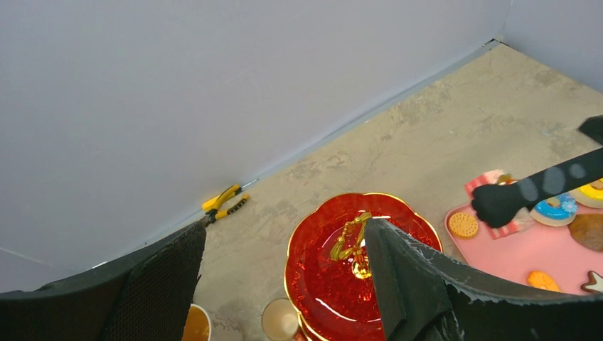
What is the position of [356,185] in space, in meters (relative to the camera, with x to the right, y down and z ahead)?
(0.105, 0.024, 0.637)

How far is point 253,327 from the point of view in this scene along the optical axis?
530 mm

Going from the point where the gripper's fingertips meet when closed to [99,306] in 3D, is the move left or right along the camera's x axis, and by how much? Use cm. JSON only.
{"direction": "left", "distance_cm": 4.1}

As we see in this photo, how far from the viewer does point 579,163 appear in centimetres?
24.5

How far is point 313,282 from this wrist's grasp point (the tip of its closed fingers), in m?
0.184

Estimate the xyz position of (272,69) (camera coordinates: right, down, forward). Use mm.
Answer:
(-62, -193, 570)

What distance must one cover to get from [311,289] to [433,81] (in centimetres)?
64.0

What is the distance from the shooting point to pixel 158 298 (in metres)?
0.100

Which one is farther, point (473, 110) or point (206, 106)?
point (473, 110)

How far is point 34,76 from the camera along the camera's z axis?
414 mm

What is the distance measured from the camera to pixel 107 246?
66.7cm

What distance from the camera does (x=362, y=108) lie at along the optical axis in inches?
29.20

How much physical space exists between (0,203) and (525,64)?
42.74 inches

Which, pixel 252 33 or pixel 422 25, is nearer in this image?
pixel 252 33

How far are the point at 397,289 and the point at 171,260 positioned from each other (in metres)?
0.083

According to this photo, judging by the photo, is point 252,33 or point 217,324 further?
point 252,33

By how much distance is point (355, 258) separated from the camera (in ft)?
1.050

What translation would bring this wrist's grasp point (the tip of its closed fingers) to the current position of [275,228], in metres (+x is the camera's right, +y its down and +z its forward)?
(-0.055, 0.088, 0.479)

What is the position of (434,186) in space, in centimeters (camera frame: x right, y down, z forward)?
(25.1, 2.5, 59.4)

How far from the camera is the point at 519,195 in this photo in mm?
263

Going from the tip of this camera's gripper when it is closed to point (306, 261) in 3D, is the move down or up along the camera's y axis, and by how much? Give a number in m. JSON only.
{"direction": "down", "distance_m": 0.068}

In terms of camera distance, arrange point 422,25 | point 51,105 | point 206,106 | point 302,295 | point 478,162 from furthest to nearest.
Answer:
point 422,25 > point 478,162 > point 206,106 > point 51,105 > point 302,295

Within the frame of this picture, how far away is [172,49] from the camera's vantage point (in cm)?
47.0

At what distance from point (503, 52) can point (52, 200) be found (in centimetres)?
102.2

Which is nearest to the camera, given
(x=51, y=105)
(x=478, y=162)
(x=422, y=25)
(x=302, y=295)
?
(x=302, y=295)

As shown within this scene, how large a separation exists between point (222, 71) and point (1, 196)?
41.7cm

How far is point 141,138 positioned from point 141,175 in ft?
0.291
